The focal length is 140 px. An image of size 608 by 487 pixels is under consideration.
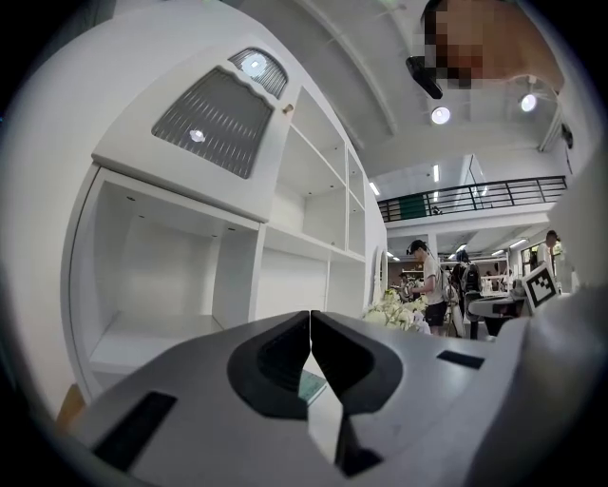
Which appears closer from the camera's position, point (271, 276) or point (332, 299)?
point (271, 276)

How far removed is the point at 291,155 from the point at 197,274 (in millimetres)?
505

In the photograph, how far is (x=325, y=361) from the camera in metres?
0.08

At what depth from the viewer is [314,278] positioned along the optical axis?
32.87 inches

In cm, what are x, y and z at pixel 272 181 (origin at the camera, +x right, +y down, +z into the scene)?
(-7.0, -12.6, 27.5)

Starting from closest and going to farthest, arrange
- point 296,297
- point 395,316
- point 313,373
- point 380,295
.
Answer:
point 395,316 < point 313,373 < point 296,297 < point 380,295

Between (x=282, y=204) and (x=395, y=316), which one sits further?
(x=282, y=204)

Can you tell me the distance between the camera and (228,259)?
0.32 metres

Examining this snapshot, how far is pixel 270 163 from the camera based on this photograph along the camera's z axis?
0.889 ft

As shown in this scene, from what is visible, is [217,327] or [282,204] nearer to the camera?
[217,327]

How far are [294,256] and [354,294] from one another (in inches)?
16.83

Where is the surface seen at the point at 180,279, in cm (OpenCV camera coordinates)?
(-35.9, 10.4, 32.7)

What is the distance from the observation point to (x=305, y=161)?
49.8 cm

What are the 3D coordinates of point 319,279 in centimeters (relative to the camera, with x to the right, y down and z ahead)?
(8.2, 22.5, 87.0)

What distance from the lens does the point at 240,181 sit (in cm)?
22.1

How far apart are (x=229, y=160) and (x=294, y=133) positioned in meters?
0.28

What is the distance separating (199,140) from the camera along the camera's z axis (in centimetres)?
16.8

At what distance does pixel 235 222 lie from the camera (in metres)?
0.23

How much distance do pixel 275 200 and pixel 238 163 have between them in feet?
1.27

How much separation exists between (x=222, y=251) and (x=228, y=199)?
0.643 feet

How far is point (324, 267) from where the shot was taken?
91.3 cm

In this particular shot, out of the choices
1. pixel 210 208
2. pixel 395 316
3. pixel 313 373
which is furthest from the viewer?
pixel 313 373

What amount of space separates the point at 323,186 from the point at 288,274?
0.45 metres
